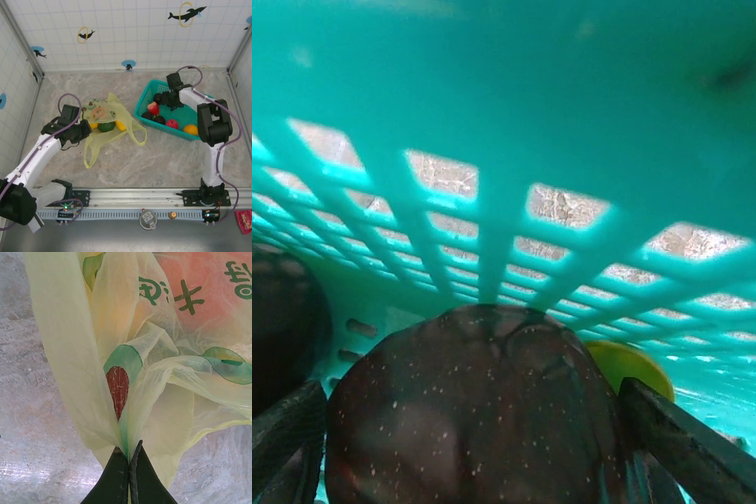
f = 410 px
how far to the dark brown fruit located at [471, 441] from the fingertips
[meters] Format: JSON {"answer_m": 0.026}
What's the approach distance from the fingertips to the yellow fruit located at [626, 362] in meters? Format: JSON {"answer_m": 0.010}
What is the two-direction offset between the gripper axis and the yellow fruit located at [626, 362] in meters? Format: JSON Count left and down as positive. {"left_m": -0.039, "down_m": -0.004}
